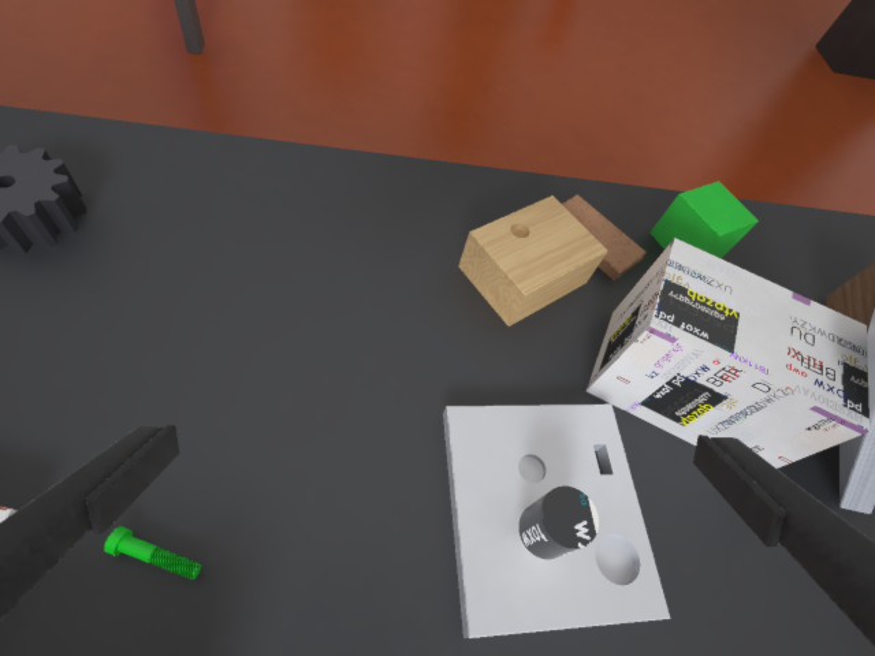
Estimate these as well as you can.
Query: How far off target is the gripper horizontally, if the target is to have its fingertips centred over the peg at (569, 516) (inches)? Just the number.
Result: 2.6
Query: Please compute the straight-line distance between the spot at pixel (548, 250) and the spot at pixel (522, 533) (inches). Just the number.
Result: 5.6
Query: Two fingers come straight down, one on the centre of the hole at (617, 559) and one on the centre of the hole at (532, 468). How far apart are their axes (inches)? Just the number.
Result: 1.9
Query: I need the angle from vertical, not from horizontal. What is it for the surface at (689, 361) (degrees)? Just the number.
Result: 0
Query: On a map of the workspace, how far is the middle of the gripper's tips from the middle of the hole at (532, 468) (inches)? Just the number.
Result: 2.8
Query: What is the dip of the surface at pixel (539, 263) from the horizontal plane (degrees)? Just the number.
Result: 0
